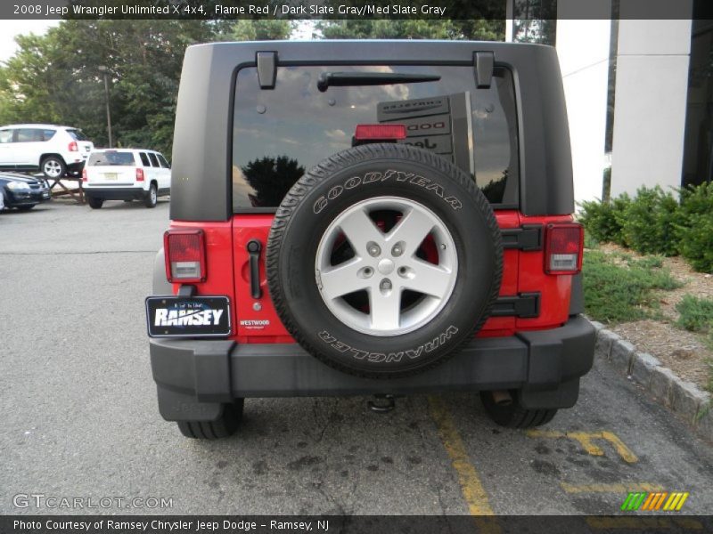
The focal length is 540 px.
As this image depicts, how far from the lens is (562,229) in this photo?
8.61 feet

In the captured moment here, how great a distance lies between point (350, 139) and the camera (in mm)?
2572

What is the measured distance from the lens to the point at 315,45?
2.54 metres

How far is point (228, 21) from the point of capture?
99.1ft

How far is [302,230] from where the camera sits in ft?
7.36

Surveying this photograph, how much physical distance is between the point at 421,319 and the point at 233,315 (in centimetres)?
90

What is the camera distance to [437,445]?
3.15m

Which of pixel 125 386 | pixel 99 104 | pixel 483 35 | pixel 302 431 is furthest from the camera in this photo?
pixel 99 104

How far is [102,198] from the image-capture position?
17719 millimetres

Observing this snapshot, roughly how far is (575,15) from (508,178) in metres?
8.20

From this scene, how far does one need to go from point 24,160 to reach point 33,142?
76 cm

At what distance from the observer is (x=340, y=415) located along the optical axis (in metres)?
3.52

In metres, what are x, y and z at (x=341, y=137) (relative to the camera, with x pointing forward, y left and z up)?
(2.57, 0.07, 0.61)

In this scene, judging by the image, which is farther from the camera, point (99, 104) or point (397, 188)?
point (99, 104)

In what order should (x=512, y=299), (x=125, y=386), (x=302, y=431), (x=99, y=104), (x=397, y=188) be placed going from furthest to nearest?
(x=99, y=104), (x=125, y=386), (x=302, y=431), (x=512, y=299), (x=397, y=188)

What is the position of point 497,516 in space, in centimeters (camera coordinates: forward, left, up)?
(250, -65, -115)

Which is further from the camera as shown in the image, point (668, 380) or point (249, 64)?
point (668, 380)

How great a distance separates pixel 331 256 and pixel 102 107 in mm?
38896

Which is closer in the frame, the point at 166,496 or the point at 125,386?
the point at 166,496

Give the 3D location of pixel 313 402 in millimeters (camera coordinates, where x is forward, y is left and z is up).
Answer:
(3701, 295, -927)

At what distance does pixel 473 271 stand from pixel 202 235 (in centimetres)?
125

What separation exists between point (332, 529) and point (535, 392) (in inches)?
45.8

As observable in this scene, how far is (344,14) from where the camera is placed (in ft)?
58.5
